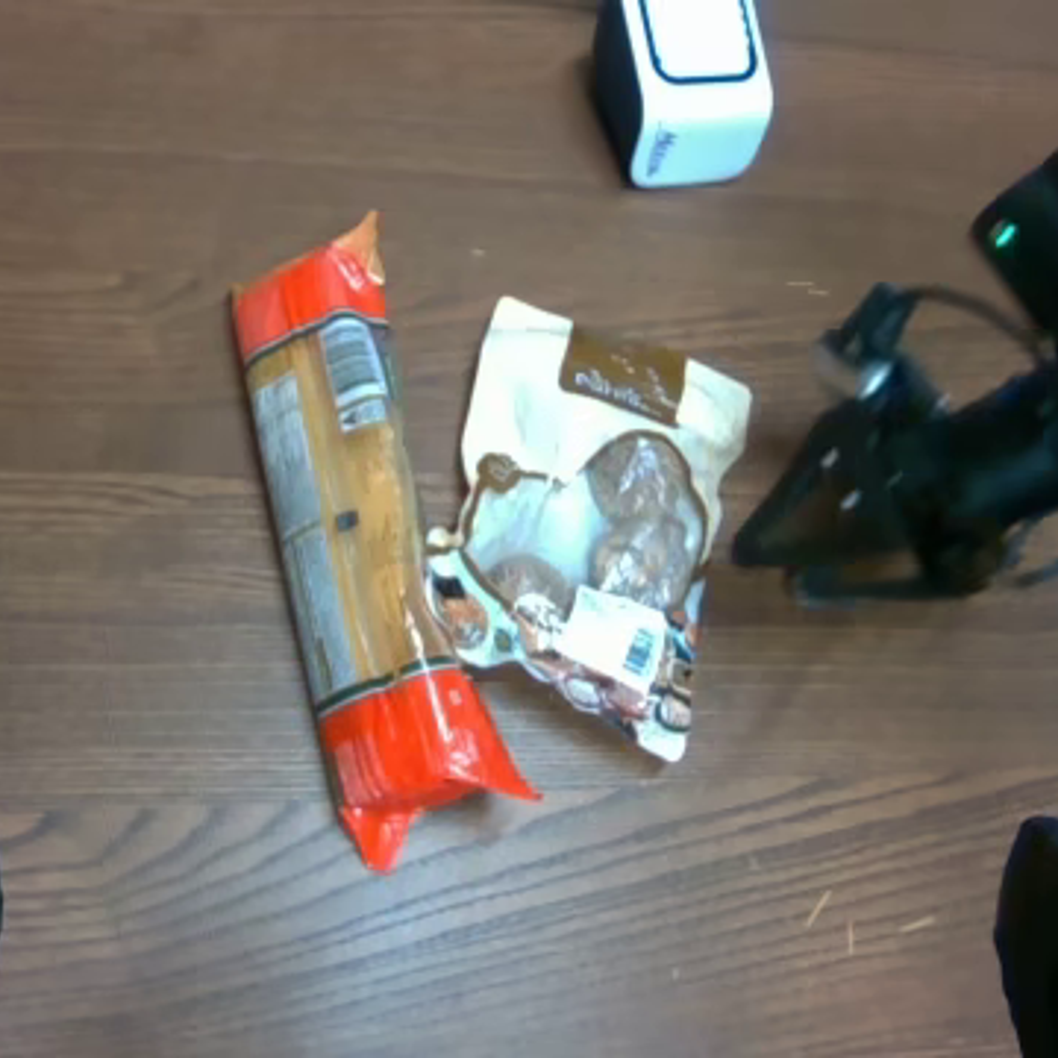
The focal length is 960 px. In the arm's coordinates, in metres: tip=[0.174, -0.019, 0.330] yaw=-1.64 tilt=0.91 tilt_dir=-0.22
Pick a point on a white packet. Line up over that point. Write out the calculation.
White packet: at (606, 421)
Spot straight below the gripper: (317, 948)
Offset right in the picture ≈ 0.128 m
Offset up in the picture ≈ 0.256 m
Picture right, in the arm's axes = (cos(yaw), sin(yaw)) = (cos(-1.64), sin(-1.64)) = (-0.069, -0.998)
Picture up, in the arm's axes = (-sin(yaw), cos(yaw)) = (0.998, -0.069)
Move = offset right × picture right + offset up × picture up = 0.128 × (-0.069, -0.998) + 0.256 × (0.998, -0.069) = (0.247, -0.145) m
New position = tip + move = (0.174, -0.019) + (0.247, -0.145) = (0.421, -0.164) m
Distance to move = √(0.247² + (-0.145)²) = 0.286 m
Lined up already (within 0.02 m)? 0.286 ≥ 0.02, so no
